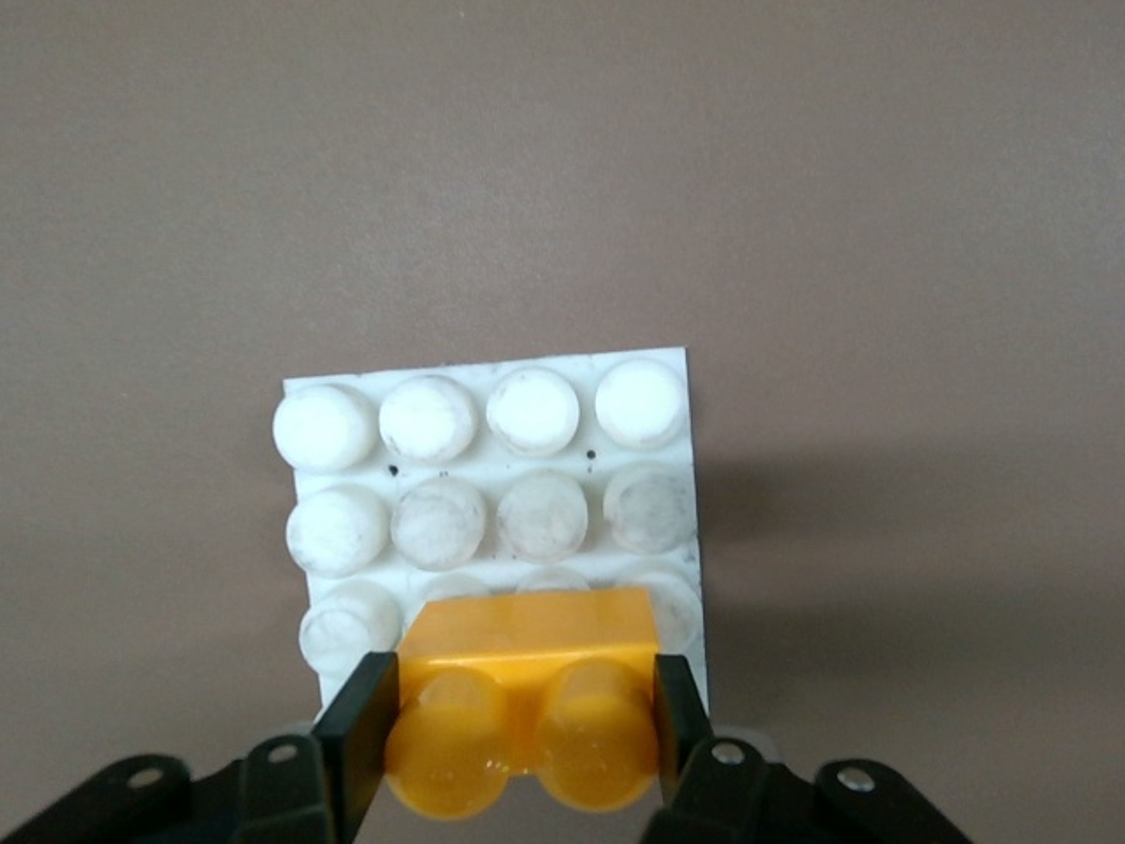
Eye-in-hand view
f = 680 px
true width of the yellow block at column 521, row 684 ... 5.3 centimeters.
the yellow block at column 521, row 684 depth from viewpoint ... 15.0 centimeters.
